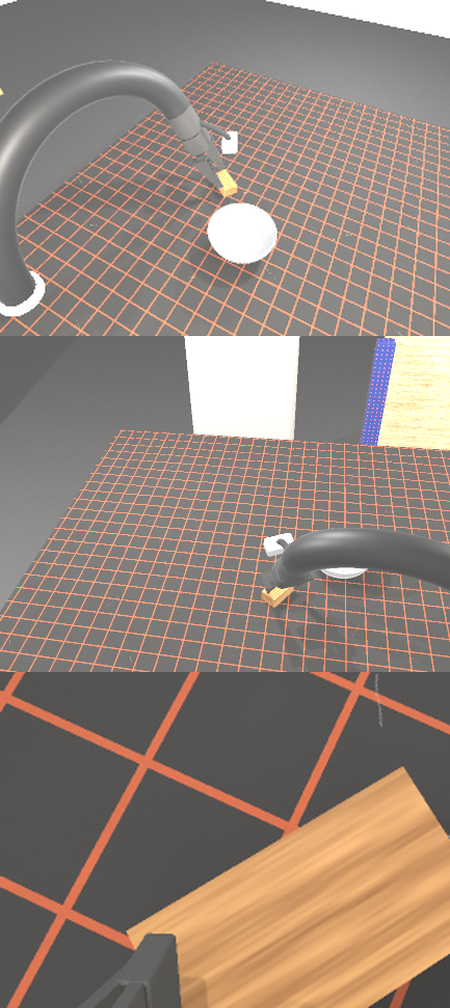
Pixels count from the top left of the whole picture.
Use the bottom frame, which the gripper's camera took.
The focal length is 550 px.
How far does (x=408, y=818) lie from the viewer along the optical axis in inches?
4.74

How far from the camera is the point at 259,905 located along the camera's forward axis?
0.410 ft

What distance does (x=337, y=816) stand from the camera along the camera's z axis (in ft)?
0.405

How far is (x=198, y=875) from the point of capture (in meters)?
0.157

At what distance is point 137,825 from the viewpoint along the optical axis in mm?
161

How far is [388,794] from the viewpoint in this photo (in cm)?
12.2

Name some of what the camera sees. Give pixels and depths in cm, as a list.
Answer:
- block (315, 931): 12.2 cm

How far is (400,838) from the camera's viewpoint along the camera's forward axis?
4.74 inches
